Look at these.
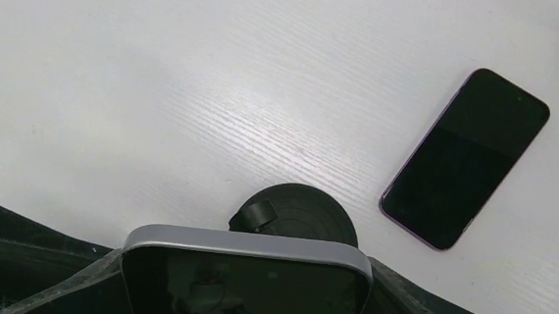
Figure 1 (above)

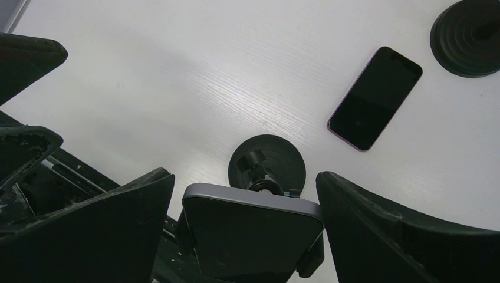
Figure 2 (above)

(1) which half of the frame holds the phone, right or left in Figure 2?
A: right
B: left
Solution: A
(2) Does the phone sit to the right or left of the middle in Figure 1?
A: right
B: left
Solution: A
